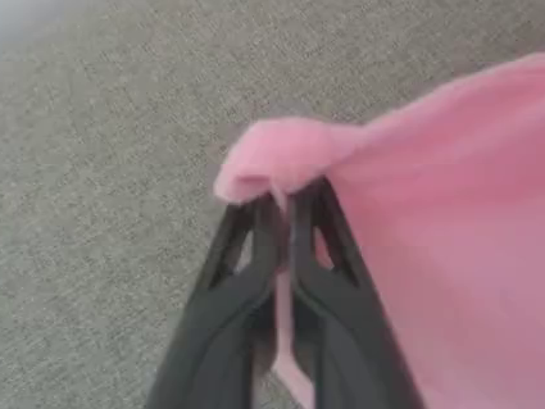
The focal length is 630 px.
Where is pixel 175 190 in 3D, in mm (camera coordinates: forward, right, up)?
(240, -36, 5)

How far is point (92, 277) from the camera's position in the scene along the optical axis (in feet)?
0.776

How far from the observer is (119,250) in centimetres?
23.8

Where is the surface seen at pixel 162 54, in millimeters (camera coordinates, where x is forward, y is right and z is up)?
(270, -48, 64)

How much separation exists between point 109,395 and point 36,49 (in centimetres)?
16.6

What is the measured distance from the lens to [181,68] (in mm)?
263

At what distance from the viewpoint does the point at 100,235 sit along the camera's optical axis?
0.796ft

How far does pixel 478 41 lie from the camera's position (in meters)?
0.226

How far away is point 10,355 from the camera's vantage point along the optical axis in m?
0.236

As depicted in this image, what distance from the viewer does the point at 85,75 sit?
0.917 feet

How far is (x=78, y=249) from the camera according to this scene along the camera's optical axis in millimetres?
243

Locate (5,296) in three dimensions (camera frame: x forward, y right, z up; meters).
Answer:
(0.246, -0.098, -0.033)

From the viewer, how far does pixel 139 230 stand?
238 millimetres

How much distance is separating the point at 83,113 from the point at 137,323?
0.097 metres

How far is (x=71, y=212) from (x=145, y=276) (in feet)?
0.147
